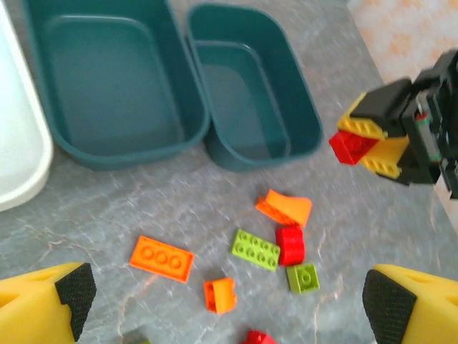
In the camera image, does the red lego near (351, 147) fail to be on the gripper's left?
yes
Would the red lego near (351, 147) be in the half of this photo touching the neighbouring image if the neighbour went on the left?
no
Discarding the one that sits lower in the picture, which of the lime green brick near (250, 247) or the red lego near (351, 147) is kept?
the red lego
